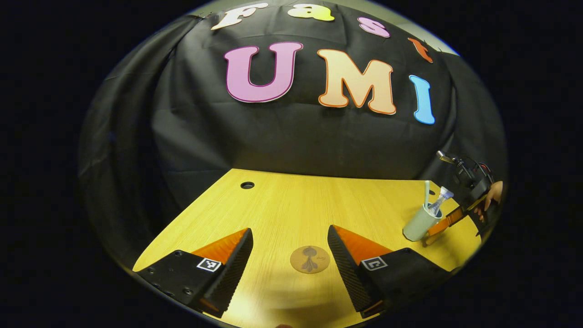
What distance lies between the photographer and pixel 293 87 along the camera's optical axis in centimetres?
45.6

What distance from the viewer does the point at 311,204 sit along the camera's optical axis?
42.2cm

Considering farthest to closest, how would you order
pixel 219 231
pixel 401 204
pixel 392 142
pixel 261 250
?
1. pixel 392 142
2. pixel 401 204
3. pixel 219 231
4. pixel 261 250

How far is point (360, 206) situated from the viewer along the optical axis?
0.417 m

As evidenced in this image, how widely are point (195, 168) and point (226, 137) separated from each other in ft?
0.821

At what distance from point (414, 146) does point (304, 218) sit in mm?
636

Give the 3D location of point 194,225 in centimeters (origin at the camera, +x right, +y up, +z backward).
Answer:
(-24.9, -17.3, -28.7)

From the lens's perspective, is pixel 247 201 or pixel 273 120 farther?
pixel 273 120

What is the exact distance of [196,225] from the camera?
0.947ft

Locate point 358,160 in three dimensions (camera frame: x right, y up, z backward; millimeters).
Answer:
(292, 30, -587)

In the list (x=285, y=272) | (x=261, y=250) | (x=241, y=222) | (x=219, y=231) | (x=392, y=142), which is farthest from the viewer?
(x=392, y=142)

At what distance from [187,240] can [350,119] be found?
67.7cm

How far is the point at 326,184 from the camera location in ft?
1.827

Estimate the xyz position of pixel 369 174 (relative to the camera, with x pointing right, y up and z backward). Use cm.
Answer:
(36.6, -4.3, -61.6)

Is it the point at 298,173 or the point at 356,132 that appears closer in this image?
the point at 356,132

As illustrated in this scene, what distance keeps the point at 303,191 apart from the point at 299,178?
0.338 feet

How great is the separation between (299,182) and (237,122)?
36.6 cm

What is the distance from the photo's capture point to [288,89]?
1.504 feet

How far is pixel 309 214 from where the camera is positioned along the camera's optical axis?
1.229ft

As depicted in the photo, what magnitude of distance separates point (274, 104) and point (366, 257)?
0.546 meters

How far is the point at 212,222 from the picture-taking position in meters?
0.313

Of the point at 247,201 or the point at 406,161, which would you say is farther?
the point at 406,161

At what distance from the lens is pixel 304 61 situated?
15.74 inches
